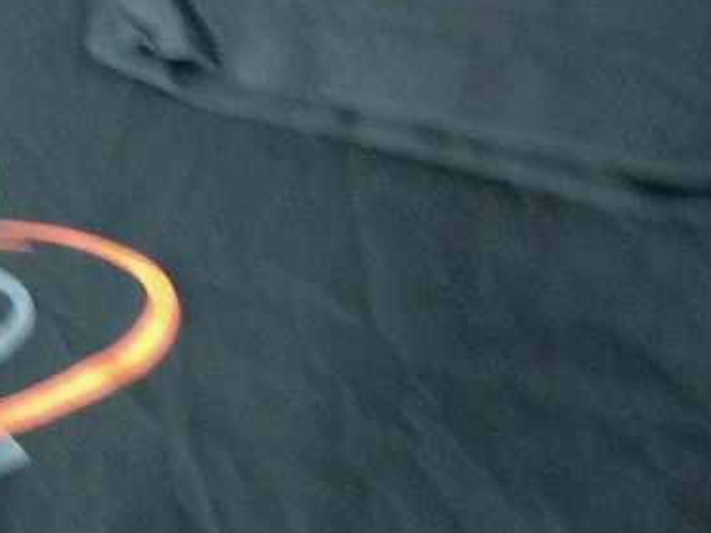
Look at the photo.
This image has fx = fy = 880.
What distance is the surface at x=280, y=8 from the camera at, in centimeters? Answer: Roughly 23.5cm from the viewpoint.
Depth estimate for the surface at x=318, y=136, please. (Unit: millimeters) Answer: Its depth is about 229mm.
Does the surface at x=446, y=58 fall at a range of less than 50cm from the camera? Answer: Yes.
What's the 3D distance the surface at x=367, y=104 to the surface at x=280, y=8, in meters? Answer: Approximately 0.037m.
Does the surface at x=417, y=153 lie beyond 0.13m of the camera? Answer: Yes.
